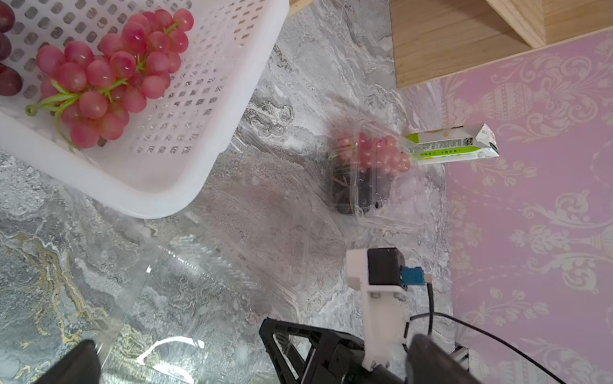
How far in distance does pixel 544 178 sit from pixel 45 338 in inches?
34.31

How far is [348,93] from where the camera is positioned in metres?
0.513

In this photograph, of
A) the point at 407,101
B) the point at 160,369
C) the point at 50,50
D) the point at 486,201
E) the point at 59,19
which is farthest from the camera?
the point at 486,201

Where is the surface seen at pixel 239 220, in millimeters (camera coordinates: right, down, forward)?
(-75, 28, 341)

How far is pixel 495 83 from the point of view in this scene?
80.3 cm

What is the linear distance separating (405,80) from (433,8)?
11.9 cm

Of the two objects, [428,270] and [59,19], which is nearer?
[59,19]

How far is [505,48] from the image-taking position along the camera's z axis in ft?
1.715

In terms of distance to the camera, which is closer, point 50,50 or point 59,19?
point 50,50

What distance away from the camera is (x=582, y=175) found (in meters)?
0.710

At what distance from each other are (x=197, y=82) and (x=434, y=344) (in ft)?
0.740

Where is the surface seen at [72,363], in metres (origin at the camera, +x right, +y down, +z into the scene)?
(-0.062, 0.042, 0.076)

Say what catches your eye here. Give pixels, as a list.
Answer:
- empty clear plastic clamshell container (178, 296)

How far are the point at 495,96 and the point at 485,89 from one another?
27 millimetres

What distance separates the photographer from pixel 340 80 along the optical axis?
1.627ft

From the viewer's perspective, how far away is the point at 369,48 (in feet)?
1.858

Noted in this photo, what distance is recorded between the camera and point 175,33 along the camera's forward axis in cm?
25.0

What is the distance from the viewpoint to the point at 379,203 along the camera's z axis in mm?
528
